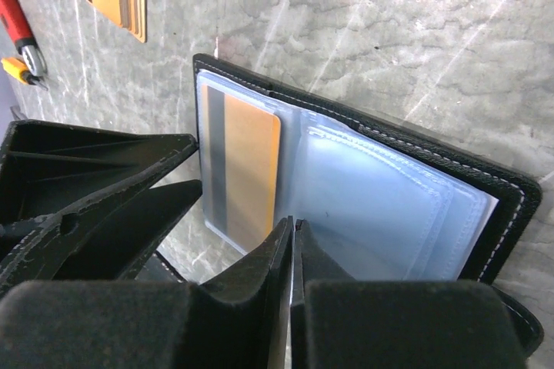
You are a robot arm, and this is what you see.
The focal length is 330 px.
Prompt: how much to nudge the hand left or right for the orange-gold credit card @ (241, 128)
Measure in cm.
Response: Left: 2.4 cm.

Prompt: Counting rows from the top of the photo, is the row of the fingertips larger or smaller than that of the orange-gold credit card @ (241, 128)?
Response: Larger.

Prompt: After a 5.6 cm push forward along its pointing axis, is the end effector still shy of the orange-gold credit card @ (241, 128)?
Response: Nope.

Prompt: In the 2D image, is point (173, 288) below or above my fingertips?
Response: Below.

